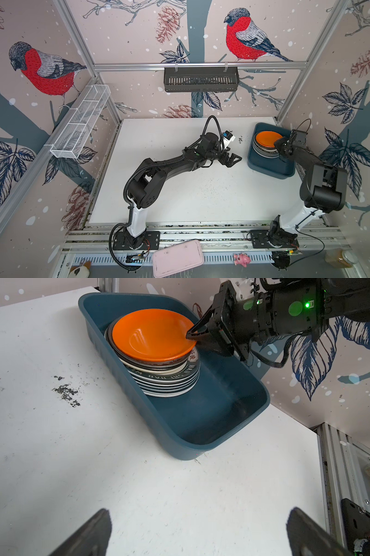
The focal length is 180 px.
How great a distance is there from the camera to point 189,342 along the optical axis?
1.165ft

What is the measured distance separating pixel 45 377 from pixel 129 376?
148 millimetres

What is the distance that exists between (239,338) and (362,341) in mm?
301

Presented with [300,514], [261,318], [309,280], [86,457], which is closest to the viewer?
[300,514]

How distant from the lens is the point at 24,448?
0.247 meters

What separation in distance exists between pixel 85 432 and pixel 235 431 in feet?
0.719

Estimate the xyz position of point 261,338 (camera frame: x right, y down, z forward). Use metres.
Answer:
(0.109, -0.104, 0.250)

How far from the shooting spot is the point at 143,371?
0.307 metres

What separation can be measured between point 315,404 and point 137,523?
1.672 ft

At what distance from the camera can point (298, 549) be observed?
84 mm

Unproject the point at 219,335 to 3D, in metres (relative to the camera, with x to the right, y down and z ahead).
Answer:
(0.051, -0.112, 0.265)

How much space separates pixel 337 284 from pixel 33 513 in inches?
14.98

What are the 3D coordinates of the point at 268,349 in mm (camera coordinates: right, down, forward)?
(214, -161, 449)

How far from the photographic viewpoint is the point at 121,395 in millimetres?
336

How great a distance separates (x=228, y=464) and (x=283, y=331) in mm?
212

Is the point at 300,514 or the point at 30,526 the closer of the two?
the point at 300,514

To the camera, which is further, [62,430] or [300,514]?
[62,430]

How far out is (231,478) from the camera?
31.1cm

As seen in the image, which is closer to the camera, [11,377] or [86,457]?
[86,457]

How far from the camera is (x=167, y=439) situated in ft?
0.827

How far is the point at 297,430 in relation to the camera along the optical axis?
443 mm

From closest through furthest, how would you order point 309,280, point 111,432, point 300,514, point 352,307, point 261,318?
point 300,514 → point 352,307 → point 309,280 → point 261,318 → point 111,432

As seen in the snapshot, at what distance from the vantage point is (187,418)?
1.151 feet
